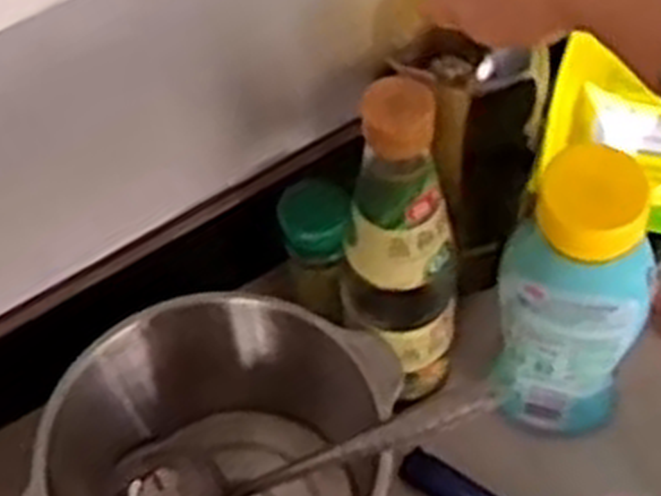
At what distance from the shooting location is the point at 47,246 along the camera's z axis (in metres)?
0.62

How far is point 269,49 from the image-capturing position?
632mm

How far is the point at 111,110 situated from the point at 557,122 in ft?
0.78

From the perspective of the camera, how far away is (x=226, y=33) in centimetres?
61.8

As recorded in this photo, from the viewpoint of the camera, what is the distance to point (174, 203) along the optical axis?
0.64 metres

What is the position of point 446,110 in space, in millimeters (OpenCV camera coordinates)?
(56, -66, 593)

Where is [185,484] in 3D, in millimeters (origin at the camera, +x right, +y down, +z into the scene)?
(-80, 132, 710)

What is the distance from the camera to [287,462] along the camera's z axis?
729 mm

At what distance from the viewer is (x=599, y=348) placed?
0.65m

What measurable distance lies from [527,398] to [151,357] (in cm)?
21.4

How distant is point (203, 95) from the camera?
2.069 ft

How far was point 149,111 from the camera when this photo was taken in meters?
0.62

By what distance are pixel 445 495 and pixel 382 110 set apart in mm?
267

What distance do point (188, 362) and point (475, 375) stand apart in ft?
0.60

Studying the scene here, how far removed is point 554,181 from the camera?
564mm

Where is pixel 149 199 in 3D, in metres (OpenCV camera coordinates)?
(-0.089, -0.024, 0.638)
